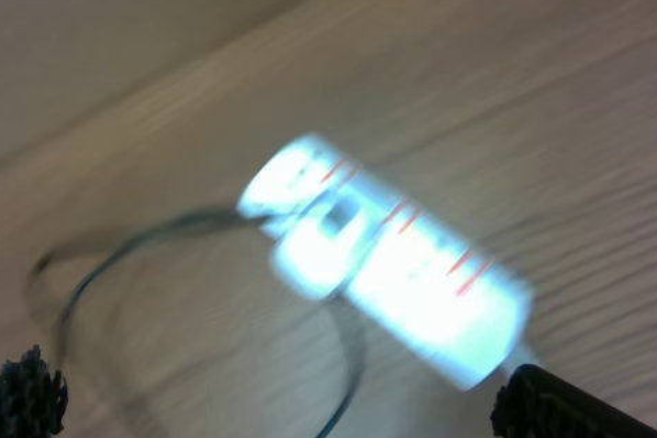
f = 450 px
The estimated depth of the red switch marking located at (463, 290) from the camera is 28.3 cm.
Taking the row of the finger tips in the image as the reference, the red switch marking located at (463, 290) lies above it.
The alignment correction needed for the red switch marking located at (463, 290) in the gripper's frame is 10.8 cm to the right and 8.7 cm down.
